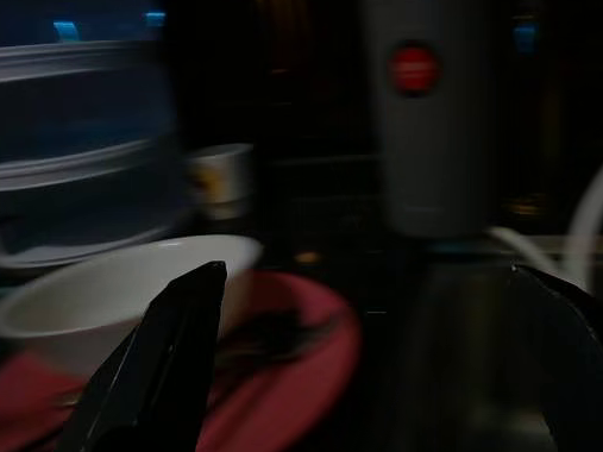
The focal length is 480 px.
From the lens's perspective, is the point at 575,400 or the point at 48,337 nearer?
the point at 575,400

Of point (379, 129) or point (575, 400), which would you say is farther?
point (379, 129)

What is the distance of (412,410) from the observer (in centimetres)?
29.9

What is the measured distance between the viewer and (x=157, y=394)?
7.1cm

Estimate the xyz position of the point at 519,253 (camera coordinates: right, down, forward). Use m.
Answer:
(0.202, 0.026, 0.440)

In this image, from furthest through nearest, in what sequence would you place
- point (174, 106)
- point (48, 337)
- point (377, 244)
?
point (174, 106)
point (377, 244)
point (48, 337)

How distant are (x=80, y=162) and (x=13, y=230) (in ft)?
0.367

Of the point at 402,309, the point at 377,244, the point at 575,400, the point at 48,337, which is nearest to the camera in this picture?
the point at 575,400

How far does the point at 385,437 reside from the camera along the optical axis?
0.836 ft

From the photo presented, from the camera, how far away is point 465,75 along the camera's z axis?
1.335ft

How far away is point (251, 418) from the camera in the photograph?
0.238 m

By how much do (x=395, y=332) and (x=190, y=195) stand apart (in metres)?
0.363

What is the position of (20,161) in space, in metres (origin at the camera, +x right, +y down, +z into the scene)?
(-0.289, -0.067, 0.513)

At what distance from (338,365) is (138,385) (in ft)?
0.666

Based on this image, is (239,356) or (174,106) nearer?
(239,356)

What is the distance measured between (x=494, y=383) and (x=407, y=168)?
0.226m

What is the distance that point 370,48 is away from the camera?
44.3cm

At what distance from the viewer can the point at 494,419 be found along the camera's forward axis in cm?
47.1

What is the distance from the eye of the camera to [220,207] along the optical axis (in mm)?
602

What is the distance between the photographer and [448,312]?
1.441ft

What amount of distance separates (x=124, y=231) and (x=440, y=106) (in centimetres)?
37.4

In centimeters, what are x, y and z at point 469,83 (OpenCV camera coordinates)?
(14.6, -12.4, 40.9)

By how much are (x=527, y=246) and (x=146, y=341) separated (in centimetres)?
42.4
